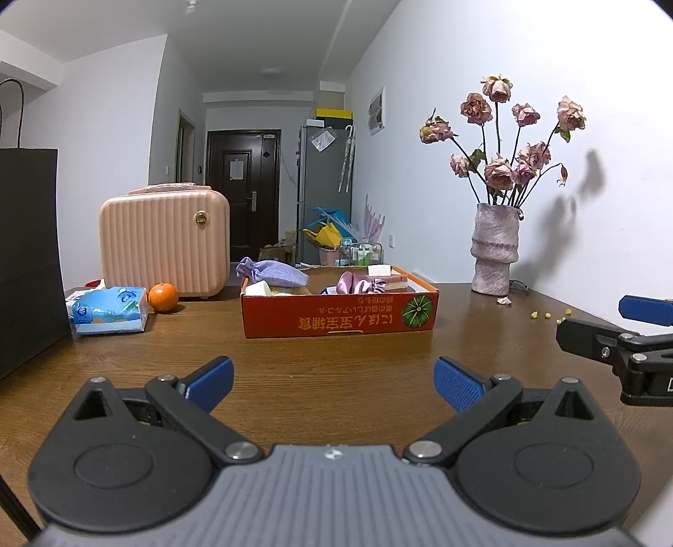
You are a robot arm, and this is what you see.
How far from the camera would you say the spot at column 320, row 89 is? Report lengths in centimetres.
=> 349.8 cm.
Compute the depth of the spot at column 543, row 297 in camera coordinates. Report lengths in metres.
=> 0.764 m.
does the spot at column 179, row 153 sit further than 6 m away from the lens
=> No.
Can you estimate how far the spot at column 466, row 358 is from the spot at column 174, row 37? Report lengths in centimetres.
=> 354.4 cm.
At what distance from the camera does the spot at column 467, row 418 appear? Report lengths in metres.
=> 0.071 m.
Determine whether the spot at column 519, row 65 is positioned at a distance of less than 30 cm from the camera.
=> No.
